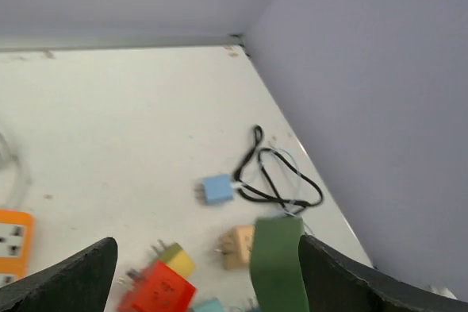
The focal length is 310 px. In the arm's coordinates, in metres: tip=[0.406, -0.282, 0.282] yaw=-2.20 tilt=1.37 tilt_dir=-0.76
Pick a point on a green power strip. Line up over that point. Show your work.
Green power strip: at (276, 271)
Where the gripper would land: (88, 305)
Error right in the image ≈ 0.041 m
Error up in the image ≈ -0.010 m (as if seen from straight overhead; perspective puts the point's pixel above the landing spot)
Image right, in the arm's axes = (cos(yaw), sin(yaw)) = (cos(-2.20), sin(-2.20)) = (-0.589, -0.808)
Image up, in the arm's axes = (-sin(yaw), cos(yaw)) = (0.808, -0.589)
Move = error right × image right + error up × image up = 0.041 × (-0.589, -0.808) + (-0.010) × (0.808, -0.589) = (-0.032, -0.027) m
New position = tip + move = (0.406, -0.282) + (-0.032, -0.027) = (0.374, -0.309) m
Length of the move = √((-0.032)² + (-0.027)²) = 0.042 m
Lined up to begin with (within 0.02 m)? 0.042 ≥ 0.02, so no
